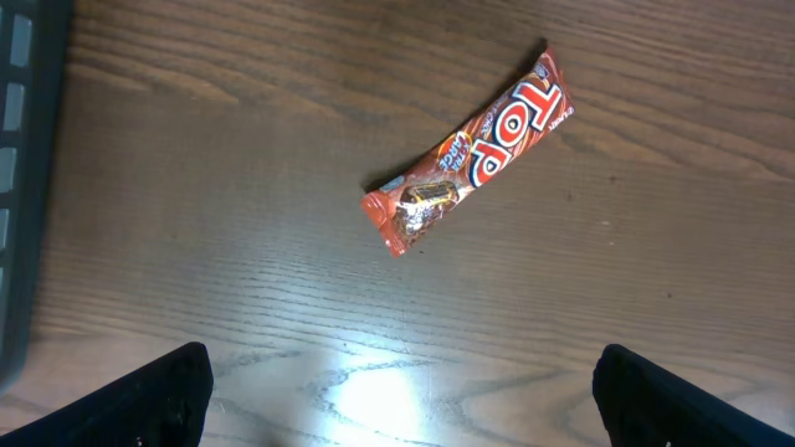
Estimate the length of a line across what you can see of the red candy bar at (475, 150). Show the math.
Physical span ~ 16.8 cm
Edges: (379, 228), (563, 80)
Span in pixels = sqrt((563 - 379)**2 + (228 - 80)**2) = 236 px
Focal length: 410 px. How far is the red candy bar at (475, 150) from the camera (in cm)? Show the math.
Depth = focal length * physical span / span in pixels = 410 * 16.8 / 236 = 29.2 cm
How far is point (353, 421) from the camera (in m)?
0.33
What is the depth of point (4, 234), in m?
0.24
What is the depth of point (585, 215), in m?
0.32
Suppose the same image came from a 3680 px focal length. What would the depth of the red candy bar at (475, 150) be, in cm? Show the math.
Depth = focal length * physical span / span in pixels = 3680 * 16.8 / 236 = 262.0 cm
